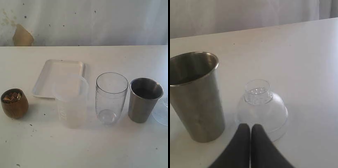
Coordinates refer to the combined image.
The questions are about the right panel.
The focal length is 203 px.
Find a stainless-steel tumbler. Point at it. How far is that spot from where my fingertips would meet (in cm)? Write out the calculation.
Where the fingertips would meet: pixel (250, 147), depth ≈ 12.0 cm
Stainless-steel tumbler: pixel (194, 95), depth ≈ 26.3 cm
Ahead = object depth - fingertip depth = 26.3 - 12.0 = 14.3 cm
Right of the fingertips ≈ -7.0 cm
Down from the fingertips ≈ -2.7 cm
Straight-line distance = sqrt(ahead^2 + right^2 + down^2) = sqrt(14.3^2 + (-7.0)^2 + (-2.7)^2) = 16.1 cm
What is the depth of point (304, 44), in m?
0.577
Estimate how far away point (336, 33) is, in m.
0.609
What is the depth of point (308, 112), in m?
0.359
